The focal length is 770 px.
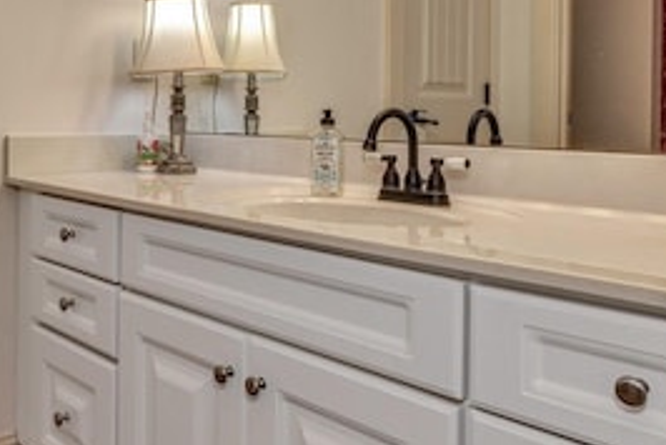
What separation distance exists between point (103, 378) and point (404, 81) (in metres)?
0.92

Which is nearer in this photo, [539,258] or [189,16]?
[539,258]

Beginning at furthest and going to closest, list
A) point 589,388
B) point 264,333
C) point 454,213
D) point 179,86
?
point 179,86, point 454,213, point 264,333, point 589,388

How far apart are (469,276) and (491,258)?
5 cm

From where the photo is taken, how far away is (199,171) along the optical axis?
2.11m

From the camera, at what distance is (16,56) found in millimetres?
1790

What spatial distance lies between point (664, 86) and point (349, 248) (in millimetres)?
686

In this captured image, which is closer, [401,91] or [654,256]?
[654,256]

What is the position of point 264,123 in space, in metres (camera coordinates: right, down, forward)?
(-0.19, -0.27, 2.04)

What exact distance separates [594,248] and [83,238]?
39.9 inches

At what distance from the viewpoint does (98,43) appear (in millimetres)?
1970

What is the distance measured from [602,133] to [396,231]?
1.73 feet

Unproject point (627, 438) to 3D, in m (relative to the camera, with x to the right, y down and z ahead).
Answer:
(0.29, 0.21, 0.89)

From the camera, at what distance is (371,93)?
5.98ft

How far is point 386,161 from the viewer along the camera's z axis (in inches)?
66.7

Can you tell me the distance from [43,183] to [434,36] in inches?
36.9

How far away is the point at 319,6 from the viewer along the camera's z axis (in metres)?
1.92

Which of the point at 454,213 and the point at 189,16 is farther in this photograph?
the point at 189,16

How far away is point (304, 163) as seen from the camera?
1938 mm

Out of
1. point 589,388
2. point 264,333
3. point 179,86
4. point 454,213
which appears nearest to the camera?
point 589,388

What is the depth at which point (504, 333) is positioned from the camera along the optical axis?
3.18ft

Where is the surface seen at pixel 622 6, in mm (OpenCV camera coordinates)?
(501, -392, 1458)

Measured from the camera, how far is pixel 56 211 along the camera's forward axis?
168 cm
